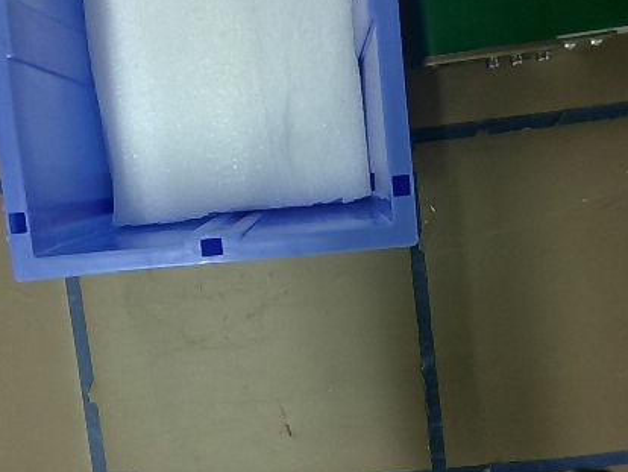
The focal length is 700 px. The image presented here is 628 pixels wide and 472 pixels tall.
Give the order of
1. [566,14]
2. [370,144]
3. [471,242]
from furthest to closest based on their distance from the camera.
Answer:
[471,242] > [370,144] > [566,14]

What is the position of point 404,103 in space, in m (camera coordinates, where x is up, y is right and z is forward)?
(0.063, 0.043, 0.337)

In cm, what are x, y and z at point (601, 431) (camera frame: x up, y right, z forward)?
(-13.6, 20.0, 49.4)

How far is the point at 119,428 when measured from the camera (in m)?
0.497

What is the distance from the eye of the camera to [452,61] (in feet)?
1.310

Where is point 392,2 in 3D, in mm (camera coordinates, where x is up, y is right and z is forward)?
(111, 37, 334)

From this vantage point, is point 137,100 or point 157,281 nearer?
point 137,100

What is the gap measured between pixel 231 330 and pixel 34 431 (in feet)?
0.528

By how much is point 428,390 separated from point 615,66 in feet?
0.826

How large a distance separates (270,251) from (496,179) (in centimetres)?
20.2

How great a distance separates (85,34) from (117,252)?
0.176 m

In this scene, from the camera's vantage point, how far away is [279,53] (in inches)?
17.27

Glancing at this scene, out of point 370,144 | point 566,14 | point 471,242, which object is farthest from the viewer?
point 471,242

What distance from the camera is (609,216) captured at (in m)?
0.478

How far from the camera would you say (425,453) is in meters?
0.496

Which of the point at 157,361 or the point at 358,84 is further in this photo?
the point at 157,361

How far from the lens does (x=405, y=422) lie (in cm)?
49.4

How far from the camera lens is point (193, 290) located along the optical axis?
486mm

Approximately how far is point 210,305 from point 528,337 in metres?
0.221

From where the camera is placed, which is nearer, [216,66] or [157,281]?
[216,66]

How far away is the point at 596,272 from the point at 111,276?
333 mm

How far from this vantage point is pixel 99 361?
0.492m

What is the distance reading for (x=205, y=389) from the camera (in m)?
0.493
